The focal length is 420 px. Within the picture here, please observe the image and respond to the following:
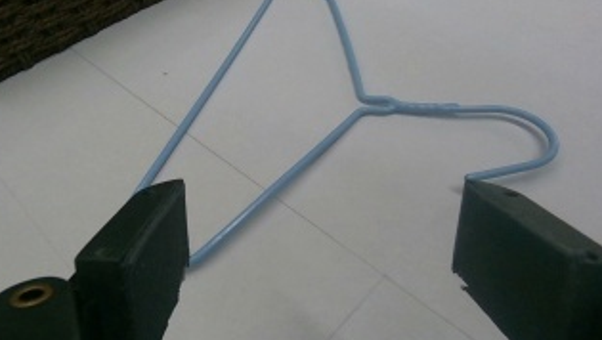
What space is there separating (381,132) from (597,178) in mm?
105

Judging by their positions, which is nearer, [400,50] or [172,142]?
[172,142]

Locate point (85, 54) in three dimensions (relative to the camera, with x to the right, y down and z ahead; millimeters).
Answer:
(-160, -86, 303)

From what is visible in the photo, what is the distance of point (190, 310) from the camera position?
0.17m

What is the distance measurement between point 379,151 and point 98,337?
0.18m

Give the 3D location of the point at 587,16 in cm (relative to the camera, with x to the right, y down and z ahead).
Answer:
(19.6, -10.5, 29.5)

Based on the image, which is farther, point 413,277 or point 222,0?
point 222,0

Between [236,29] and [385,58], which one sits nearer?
[385,58]

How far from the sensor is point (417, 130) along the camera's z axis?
0.760 ft

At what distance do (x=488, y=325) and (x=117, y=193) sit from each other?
18.3cm

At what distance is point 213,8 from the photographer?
0.34m

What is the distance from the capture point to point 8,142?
0.803ft

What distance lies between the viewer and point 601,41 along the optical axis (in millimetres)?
276

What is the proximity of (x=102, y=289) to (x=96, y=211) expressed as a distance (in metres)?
0.16

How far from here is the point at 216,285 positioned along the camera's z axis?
176 millimetres

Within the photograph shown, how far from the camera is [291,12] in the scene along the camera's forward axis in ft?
1.06

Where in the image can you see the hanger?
[377, 106]

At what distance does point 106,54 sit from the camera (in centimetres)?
30.2
